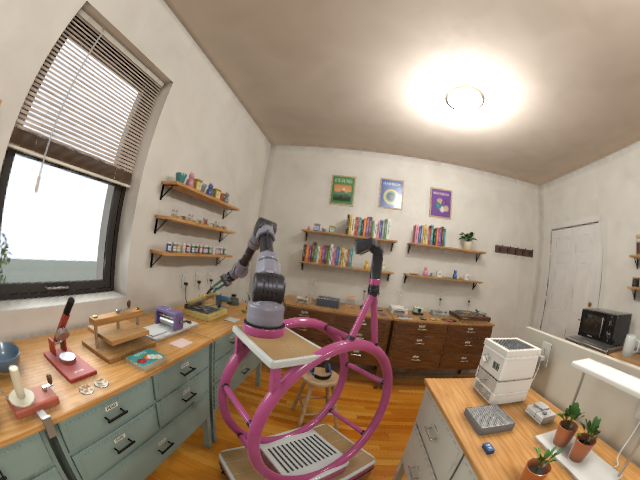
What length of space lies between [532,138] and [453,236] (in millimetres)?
1537

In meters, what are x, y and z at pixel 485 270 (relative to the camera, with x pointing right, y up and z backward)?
(2.129, -0.392, -2.785)

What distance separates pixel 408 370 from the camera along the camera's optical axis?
9.193 feet

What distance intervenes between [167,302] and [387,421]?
2.005 meters

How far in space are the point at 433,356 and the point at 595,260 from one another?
2.175 meters

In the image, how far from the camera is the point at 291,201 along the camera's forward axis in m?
3.151

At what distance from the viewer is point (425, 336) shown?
2.318 meters

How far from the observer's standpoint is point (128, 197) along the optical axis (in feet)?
3.971

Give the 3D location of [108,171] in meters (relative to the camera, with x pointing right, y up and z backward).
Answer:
(-1.153, 0.373, -1.016)

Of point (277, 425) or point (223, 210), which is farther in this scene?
point (223, 210)

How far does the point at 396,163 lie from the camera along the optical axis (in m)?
3.025

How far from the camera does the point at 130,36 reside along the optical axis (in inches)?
30.31

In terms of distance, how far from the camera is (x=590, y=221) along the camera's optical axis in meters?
1.689

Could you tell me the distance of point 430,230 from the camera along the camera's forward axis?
273.2 cm

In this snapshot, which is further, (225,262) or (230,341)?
(225,262)

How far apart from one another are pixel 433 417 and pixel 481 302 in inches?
99.59

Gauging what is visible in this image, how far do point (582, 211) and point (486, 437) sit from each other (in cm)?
302.9

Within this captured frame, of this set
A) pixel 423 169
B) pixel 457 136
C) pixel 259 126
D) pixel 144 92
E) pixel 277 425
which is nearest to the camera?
pixel 144 92

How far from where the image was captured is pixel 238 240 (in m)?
2.695

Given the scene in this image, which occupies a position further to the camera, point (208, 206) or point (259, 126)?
point (259, 126)

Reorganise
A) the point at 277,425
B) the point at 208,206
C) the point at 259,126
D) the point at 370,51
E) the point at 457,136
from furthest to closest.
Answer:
1. the point at 259,126
2. the point at 457,136
3. the point at 208,206
4. the point at 277,425
5. the point at 370,51

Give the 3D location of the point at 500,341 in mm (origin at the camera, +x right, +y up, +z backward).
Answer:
(799, -449, -867)

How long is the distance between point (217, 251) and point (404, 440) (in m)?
2.156
